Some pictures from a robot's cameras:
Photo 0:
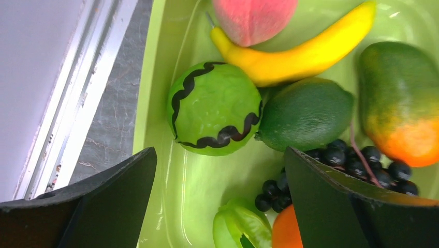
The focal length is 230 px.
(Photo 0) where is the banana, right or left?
right
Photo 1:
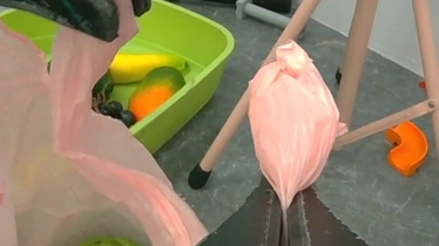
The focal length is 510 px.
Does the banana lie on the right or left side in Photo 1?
left
